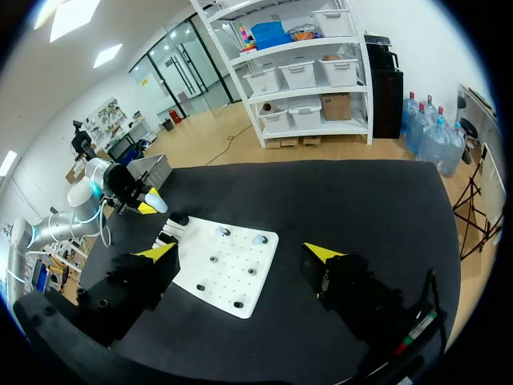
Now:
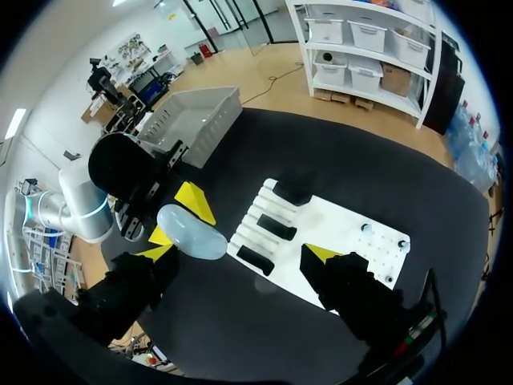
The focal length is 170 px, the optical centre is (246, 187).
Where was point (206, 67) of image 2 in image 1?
[176, 133]
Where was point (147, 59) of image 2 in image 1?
[123, 125]
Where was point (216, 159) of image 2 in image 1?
hidden
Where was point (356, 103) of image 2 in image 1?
[304, 143]
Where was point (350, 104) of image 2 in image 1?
[299, 145]
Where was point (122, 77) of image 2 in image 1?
[101, 142]
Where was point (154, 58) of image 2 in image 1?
[129, 125]
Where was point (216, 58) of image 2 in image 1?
[184, 123]
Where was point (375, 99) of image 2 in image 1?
[321, 132]
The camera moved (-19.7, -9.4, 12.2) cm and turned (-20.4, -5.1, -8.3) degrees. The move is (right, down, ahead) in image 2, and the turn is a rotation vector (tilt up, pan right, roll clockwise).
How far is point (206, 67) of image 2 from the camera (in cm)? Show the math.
Same point in image 1: (176, 133)
Lens distortion: too large to triangulate
Estimated depth ≈ 270.5 cm
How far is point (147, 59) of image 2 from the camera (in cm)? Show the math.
Same point in image 1: (123, 125)
Lens distortion: too large to triangulate
Estimated depth ≈ 241.3 cm
